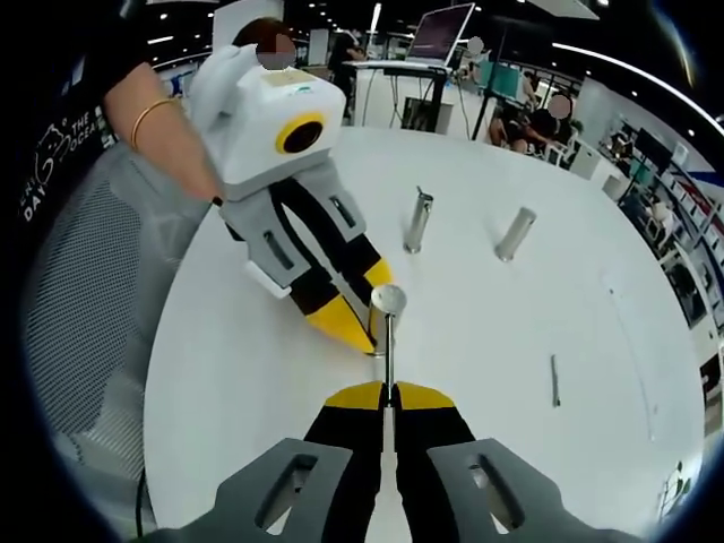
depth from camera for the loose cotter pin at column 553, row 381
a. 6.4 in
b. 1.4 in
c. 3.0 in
a

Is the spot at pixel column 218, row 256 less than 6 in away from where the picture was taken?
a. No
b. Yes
a

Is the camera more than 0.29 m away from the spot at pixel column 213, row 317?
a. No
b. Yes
a

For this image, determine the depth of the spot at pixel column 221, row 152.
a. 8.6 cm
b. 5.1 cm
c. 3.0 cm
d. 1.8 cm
a

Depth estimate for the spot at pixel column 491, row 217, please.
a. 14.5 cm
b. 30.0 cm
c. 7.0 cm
b

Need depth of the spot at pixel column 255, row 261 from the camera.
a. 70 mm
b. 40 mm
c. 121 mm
c

